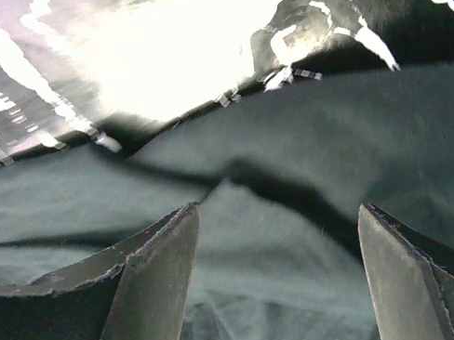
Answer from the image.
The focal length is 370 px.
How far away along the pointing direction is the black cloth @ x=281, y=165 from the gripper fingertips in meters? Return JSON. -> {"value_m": 0.017}
